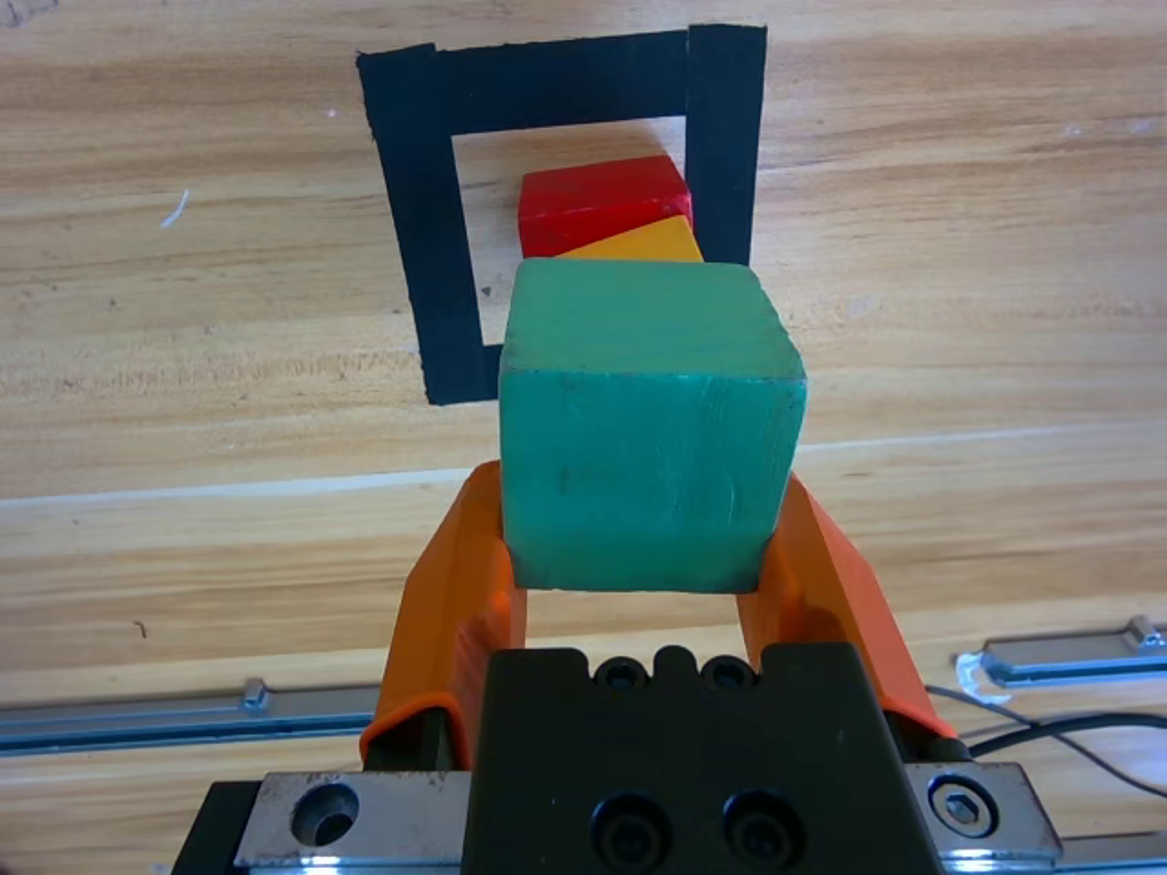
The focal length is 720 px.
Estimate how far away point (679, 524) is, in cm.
11.1
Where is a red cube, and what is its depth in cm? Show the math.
Position in the image: (573, 208)
Edge pixels: (518, 218), (688, 192)
Span in the image = √((688 - 518)² + (218 - 192)²) = 172 px
Actual span ≈ 3.9 cm
Depth = focal length × actual span / span in the image = 720 × 3.9 / 172 = 16.3 cm
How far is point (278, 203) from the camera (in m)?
0.20
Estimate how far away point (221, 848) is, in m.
0.07
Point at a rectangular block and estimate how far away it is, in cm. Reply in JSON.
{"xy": [662, 241], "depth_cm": 15.7}
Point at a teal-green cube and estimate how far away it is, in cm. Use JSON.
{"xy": [653, 378], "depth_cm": 9.7}
